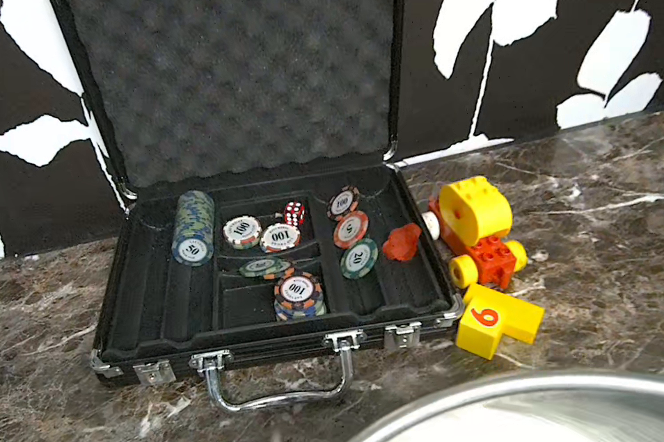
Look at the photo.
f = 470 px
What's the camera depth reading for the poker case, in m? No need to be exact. 0.43
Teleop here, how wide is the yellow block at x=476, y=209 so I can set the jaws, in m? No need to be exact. 0.05
